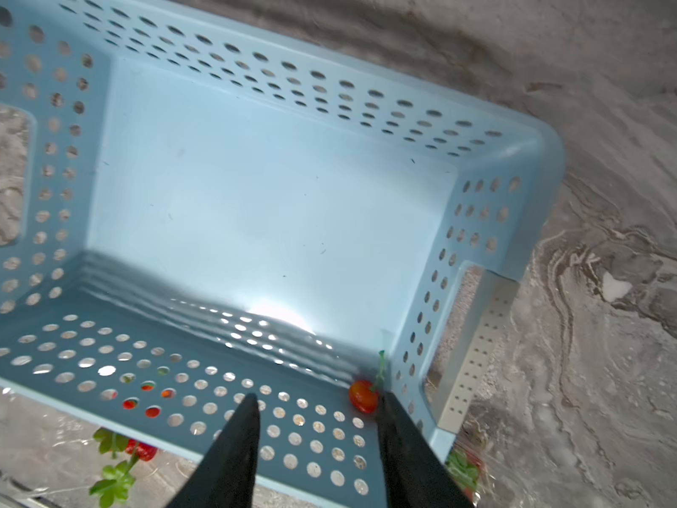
Work out how far the spot at x=498, y=451 is from the camera's viewpoint. (Unit: inches) Digits only.

9.7

In the actual world, the spot at x=341, y=121 is how far from the spot at x=498, y=451, in inches? Digits only.

10.9

closest to cam between the spot at x=341, y=121 and the spot at x=507, y=145?

spot at x=507, y=145

Depth reading at the spot at x=181, y=453, in inches? Digits only.

6.2

From the spot at x=181, y=453, how far is the spot at x=507, y=145, in inches? Digits only.

9.3

How far is the spot at x=71, y=54 from me, looking through this camera, in inches? Digits only.

6.8

The spot at x=29, y=33 is less than 3 in from camera, true?

no

